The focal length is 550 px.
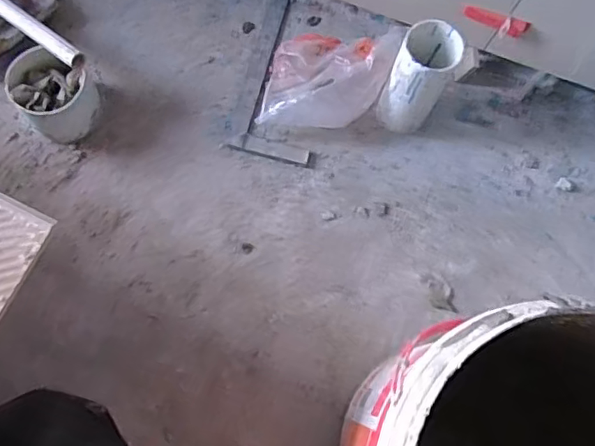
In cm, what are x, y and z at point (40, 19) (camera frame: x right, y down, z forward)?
(-39.4, -31.3, 80.9)

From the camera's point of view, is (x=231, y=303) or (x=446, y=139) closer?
(x=231, y=303)

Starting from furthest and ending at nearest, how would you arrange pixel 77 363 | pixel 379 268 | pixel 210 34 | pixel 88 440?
pixel 210 34 → pixel 379 268 → pixel 77 363 → pixel 88 440

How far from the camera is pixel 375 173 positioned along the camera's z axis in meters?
0.828

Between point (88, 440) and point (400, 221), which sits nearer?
point (88, 440)

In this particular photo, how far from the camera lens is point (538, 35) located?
0.783 meters

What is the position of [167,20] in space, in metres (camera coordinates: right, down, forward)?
(-0.212, -0.330, 0.872)

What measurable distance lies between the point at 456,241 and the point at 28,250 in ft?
1.971

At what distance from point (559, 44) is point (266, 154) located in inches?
17.31

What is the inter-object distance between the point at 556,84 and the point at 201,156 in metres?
0.570

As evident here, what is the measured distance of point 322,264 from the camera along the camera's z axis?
79.2cm

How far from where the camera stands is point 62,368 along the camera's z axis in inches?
27.95

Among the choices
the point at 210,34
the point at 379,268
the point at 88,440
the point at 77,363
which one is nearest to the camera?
the point at 88,440

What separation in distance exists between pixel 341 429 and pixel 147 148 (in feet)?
1.597

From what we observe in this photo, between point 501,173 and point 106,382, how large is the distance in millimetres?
644

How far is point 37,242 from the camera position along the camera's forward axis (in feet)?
1.345

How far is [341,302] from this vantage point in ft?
2.544

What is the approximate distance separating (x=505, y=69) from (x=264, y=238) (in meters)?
0.453

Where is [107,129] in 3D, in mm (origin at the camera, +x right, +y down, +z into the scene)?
(-289, -143, 814)

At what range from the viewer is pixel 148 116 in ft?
2.730

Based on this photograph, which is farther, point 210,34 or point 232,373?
point 210,34

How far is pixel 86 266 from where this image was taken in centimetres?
75.0

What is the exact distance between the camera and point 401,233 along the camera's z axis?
2.635 feet
